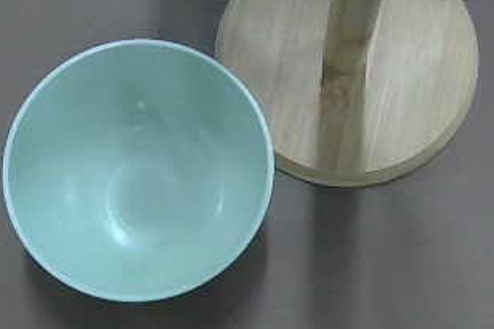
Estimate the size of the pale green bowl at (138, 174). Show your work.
Actual size ~ 13.4 cm
Opposite edges: (4, 170), (273, 170)
Size in pixels = 273 - 4 = 269 px
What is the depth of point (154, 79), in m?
0.396
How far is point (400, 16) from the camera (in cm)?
42.7
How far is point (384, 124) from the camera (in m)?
0.417
